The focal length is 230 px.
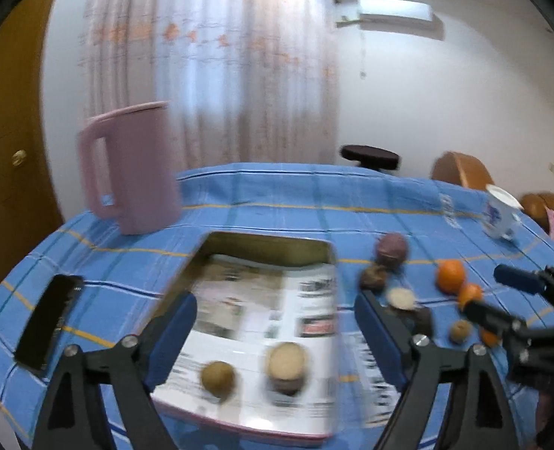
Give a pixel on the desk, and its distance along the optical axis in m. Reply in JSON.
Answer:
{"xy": [281, 200], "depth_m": 0.433}

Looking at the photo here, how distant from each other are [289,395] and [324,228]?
0.874 ft

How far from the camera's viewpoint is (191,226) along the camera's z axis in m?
0.365

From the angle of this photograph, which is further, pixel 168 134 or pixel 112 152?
pixel 168 134

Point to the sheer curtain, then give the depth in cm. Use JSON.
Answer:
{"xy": [205, 69], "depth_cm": 97.7}

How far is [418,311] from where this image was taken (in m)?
0.177

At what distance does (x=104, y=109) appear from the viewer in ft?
1.972

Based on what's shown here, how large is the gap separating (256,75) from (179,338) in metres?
1.514

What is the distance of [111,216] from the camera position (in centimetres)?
29.9

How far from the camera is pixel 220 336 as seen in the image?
187 millimetres

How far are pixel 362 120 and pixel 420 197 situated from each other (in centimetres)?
227.3

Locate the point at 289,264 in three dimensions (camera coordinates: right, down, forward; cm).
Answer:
(1.5, 4.8, 27.5)

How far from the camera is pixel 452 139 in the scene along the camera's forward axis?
1815mm

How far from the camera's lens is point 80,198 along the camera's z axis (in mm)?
690

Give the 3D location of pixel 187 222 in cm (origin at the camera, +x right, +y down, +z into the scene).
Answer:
(-15.5, -0.4, 37.7)

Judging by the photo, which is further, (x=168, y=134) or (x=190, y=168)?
(x=190, y=168)

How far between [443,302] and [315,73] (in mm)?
2185

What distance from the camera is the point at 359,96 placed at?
2.170 m

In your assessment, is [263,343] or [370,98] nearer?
[263,343]
